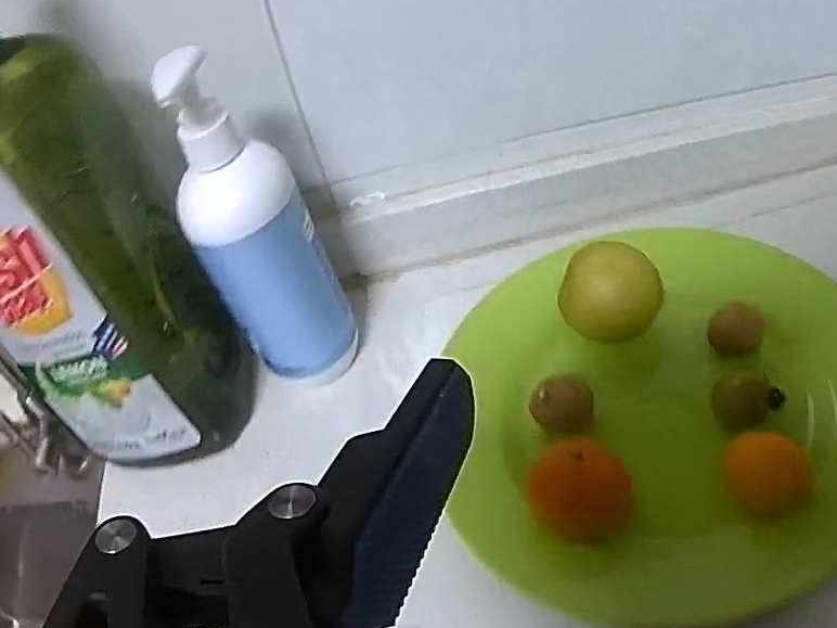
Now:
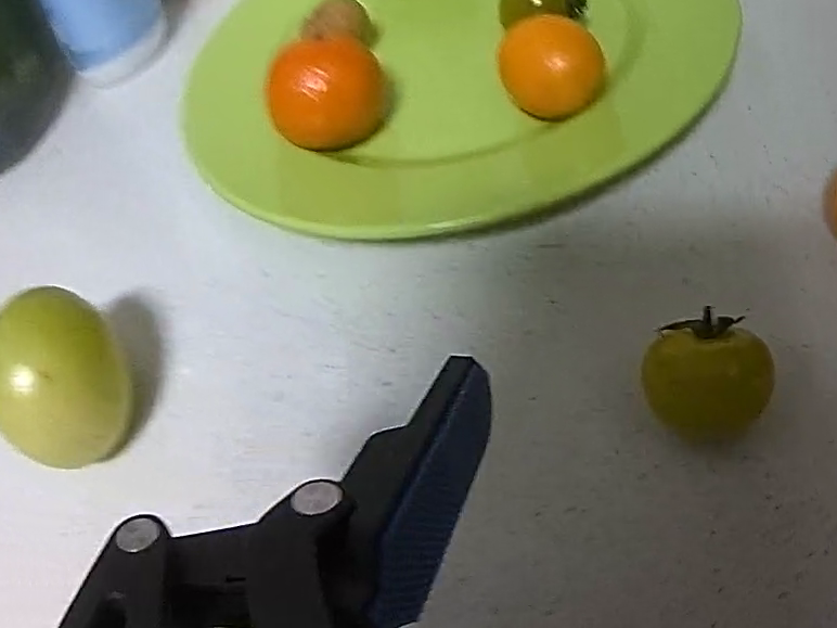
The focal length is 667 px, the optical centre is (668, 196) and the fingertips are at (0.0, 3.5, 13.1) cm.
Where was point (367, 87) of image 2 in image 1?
[614, 487]
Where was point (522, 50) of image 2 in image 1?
[741, 460]
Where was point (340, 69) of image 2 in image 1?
[592, 475]
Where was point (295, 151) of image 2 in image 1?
[559, 542]
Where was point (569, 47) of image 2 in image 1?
[781, 461]
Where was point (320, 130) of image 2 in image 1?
[582, 532]
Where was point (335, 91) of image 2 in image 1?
[590, 497]
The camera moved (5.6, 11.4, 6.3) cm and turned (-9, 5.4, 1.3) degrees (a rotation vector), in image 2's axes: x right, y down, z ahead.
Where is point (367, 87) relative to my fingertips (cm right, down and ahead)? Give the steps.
Same point in image 1: (614, 487)
Lens distortion: too large to triangulate
Depth ≈ 19.5 cm
Right of the camera ≈ -9.6 cm
Down from the camera ≈ -3.5 cm
Offset = (right, down, depth) − fingertips = (-9.6, -3.5, 19.5) − (0.0, 3.5, 13.1) = (-9.6, -7.0, 6.4) cm
Would the fingertips close on that exact spot? no
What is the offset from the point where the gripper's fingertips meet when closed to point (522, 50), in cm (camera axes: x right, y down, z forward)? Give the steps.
Same point in image 1: (741, 460)
Lens distortion: too large to triangulate
Depth ≈ 20.2 cm
Right of the camera ≈ -4.6 cm
Down from the camera ≈ -4.6 cm
Offset = (right, down, depth) − fingertips = (-4.6, -4.6, 20.2) − (0.0, 3.5, 13.1) = (-4.6, -8.1, 7.1) cm
Would the fingertips close on that exact spot? no
